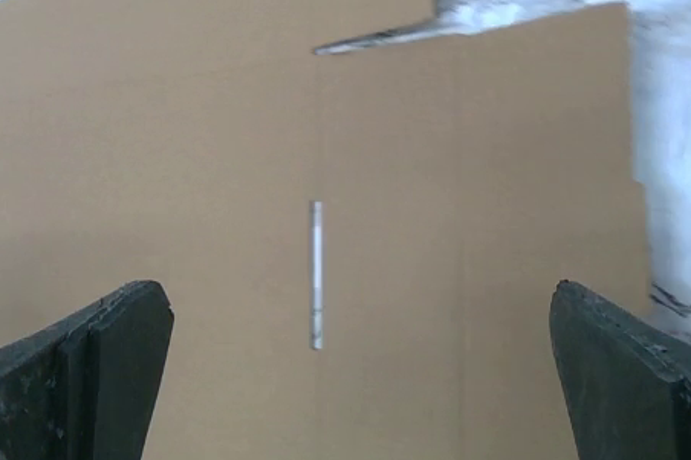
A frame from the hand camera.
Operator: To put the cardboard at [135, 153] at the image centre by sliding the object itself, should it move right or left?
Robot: Right
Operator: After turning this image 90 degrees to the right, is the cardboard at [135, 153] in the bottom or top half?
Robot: Top
